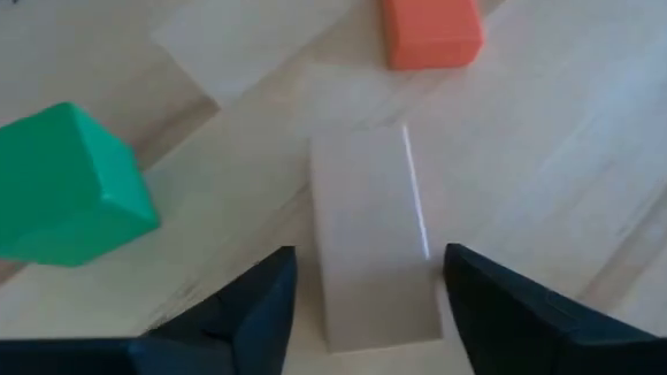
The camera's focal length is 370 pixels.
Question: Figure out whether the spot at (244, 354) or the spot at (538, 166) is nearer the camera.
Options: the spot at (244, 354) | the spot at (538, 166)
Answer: the spot at (244, 354)

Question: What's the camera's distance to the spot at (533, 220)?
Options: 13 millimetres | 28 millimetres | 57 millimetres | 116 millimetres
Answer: 116 millimetres

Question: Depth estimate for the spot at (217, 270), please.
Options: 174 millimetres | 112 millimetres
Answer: 112 millimetres

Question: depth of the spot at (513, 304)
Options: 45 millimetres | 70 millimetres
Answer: 70 millimetres

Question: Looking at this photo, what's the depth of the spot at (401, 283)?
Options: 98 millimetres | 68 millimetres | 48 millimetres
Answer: 98 millimetres

